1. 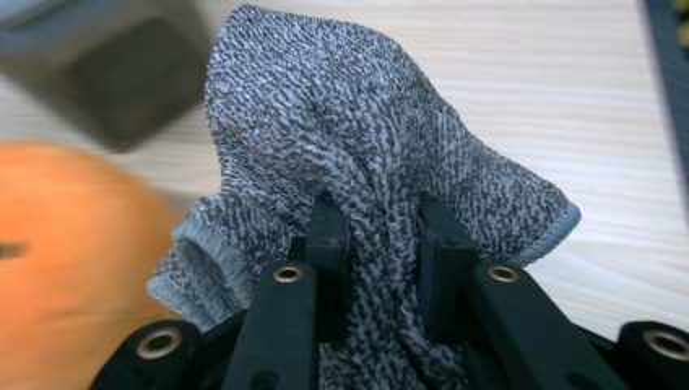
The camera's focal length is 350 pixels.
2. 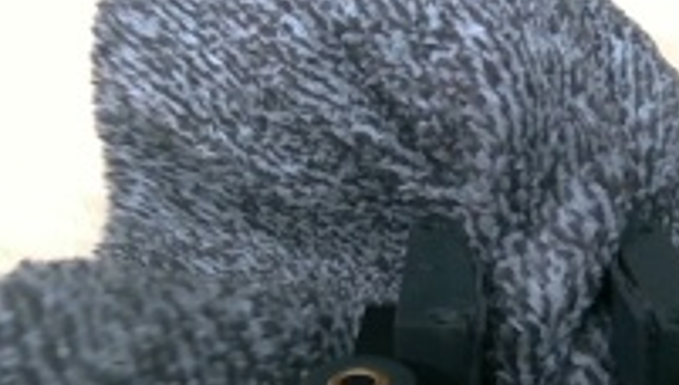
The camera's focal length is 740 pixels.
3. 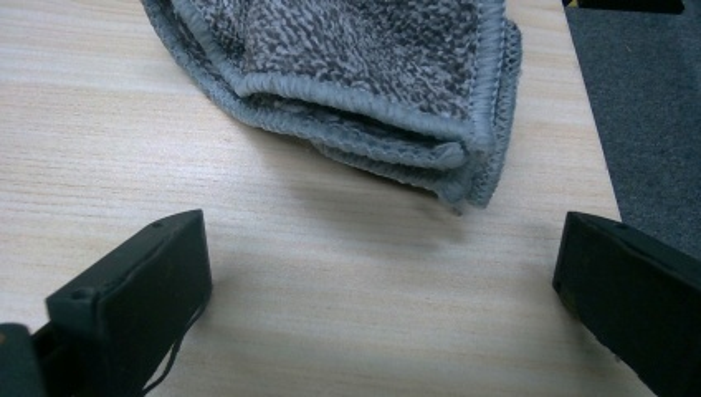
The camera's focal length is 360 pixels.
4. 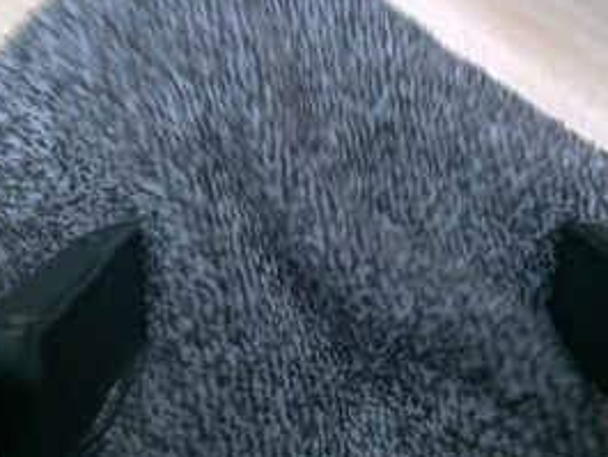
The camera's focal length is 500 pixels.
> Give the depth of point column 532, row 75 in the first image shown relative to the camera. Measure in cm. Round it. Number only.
26
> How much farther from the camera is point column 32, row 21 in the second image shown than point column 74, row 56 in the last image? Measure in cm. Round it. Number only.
6
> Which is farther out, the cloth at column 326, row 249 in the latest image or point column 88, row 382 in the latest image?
cloth at column 326, row 249 in the latest image
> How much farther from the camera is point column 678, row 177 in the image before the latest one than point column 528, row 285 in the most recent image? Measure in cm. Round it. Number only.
75
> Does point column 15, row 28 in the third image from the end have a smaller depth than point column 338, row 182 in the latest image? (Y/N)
N
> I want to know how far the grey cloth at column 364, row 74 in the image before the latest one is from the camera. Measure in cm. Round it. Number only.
9
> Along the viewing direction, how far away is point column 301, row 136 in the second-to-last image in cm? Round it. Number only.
9
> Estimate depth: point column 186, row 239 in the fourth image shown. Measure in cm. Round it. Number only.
10
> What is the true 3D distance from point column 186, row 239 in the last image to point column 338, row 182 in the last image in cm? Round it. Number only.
3
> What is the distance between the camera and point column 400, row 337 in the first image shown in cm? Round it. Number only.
8
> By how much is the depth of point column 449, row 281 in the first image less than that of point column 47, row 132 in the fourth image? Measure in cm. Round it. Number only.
3
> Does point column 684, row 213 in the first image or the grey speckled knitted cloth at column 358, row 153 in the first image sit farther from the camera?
point column 684, row 213 in the first image
